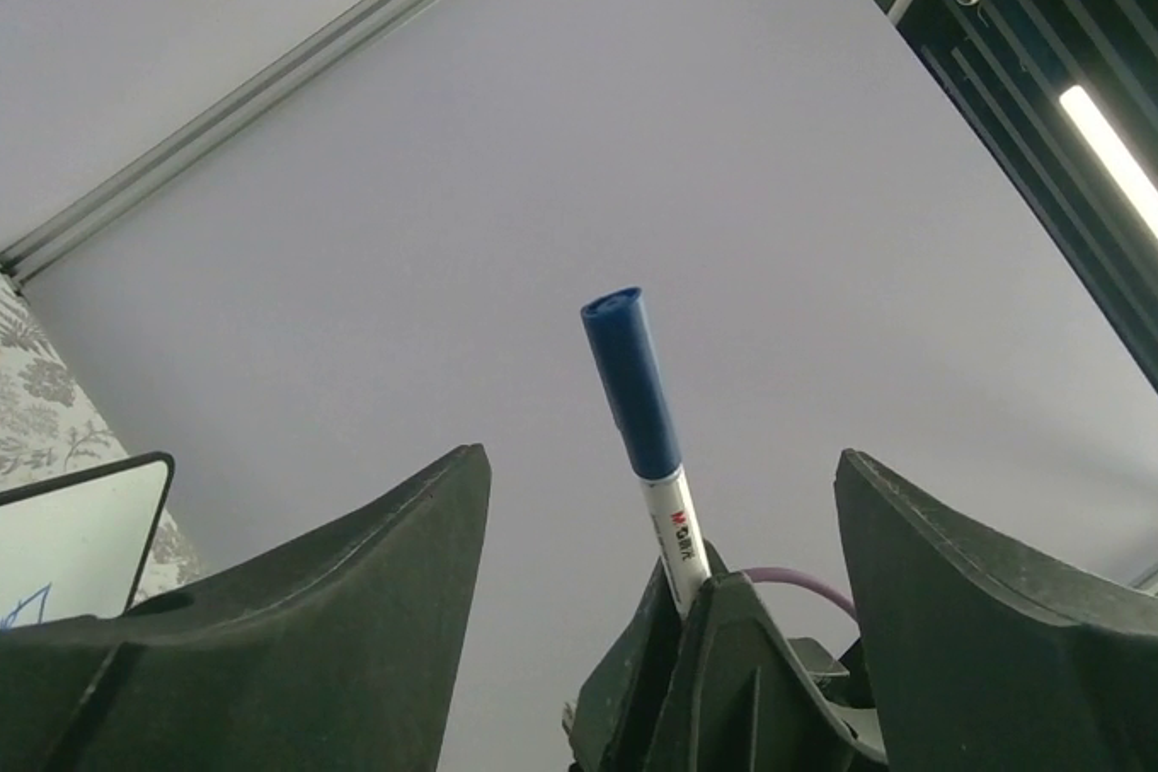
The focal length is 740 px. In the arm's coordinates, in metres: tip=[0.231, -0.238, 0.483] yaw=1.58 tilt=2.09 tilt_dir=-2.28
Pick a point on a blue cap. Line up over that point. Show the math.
Blue cap: at (615, 319)
Going straight down, the gripper lands at: (665, 463)
Gap right in the picture ≈ -0.026 m
Gap up in the picture ≈ -0.020 m, ignoring height (the point only appears above the landing spot because of the viewpoint)
Picture right, in the arm's axes = (cos(yaw), sin(yaw)) = (cos(1.58), sin(1.58)) = (-0.009, 1.000)
Picture up, in the arm's axes = (-sin(yaw), cos(yaw)) = (-1.000, -0.009)
Move = gap right × picture right + gap up × picture up = -0.026 × (-0.009, 1.000) + (-0.020) × (-1.000, -0.009) = (0.020, -0.026) m
Target = tip + move = (0.231, -0.238) + (0.020, -0.026) = (0.251, -0.264) m
Length of the move = √(0.020² + (-0.026)²) = 0.033 m
Lined up before moving (within 0.02 m)? 0.033 ≥ 0.02, so no
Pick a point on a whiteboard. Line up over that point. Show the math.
Whiteboard: at (48, 537)
Going straight down, the gripper lands at: (665, 463)
Gap right in the picture ≈ -0.162 m
Gap up in the picture ≈ 0.242 m, ignoring height (the point only appears below the landing spot because of the viewpoint)
Picture right, in the arm's axes = (cos(yaw), sin(yaw)) = (cos(1.58), sin(1.58)) = (-0.009, 1.000)
Picture up, in the arm's axes = (-sin(yaw), cos(yaw)) = (-1.000, -0.009)
Move = gap right × picture right + gap up × picture up = -0.162 × (-0.009, 1.000) + 0.242 × (-1.000, -0.009) = (-0.241, -0.164) m
Target = tip + move = (0.231, -0.238) + (-0.241, -0.164) = (-0.010, -0.402) m
Length of the move = √((-0.241)² + (-0.164)²) = 0.292 m
Lined up before moving (within 0.02 m)? 0.292 ≥ 0.02, so no
